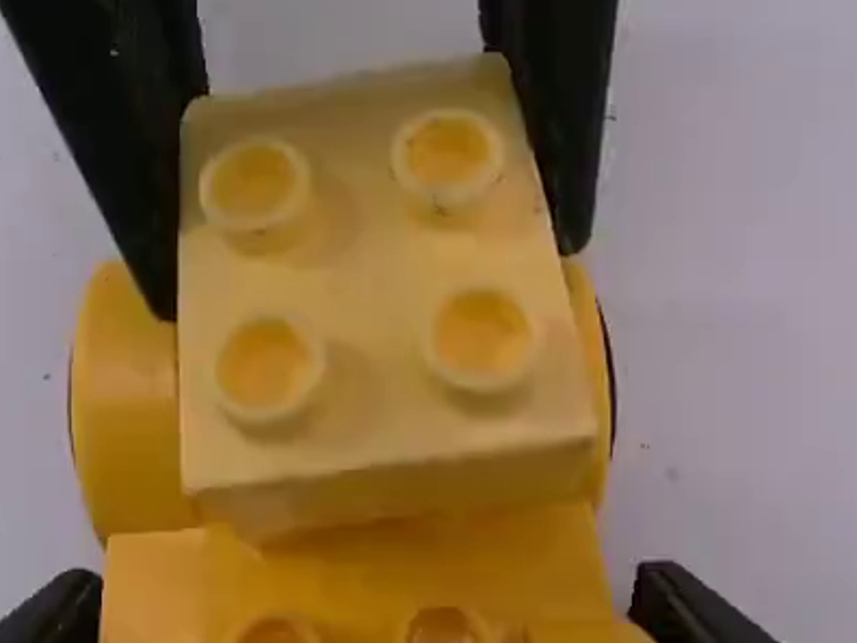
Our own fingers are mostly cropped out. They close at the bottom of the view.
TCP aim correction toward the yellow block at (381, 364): Right by 0 millimetres, up by 38 millimetres
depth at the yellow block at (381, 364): 69 millimetres
